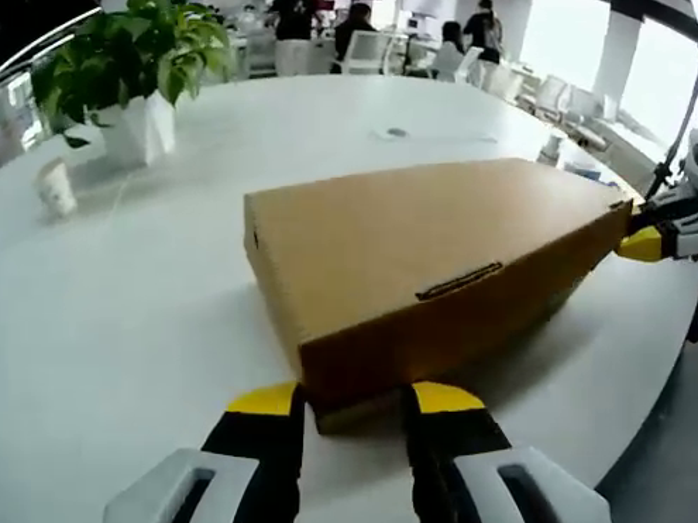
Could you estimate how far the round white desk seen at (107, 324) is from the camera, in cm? Approximately 21.1 centimeters.
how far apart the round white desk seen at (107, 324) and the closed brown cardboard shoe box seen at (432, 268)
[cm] Approximately 28.7 centimeters.
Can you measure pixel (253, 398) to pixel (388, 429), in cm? Approximately 12.5 centimeters.
